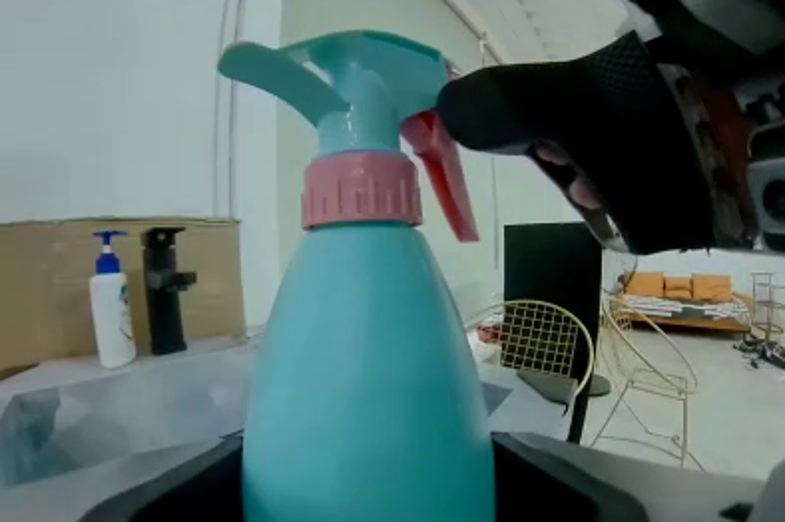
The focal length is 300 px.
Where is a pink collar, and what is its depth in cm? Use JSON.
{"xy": [359, 192], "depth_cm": 6.5}
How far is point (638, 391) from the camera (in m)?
1.541
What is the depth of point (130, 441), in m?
0.311
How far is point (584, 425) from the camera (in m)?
1.354
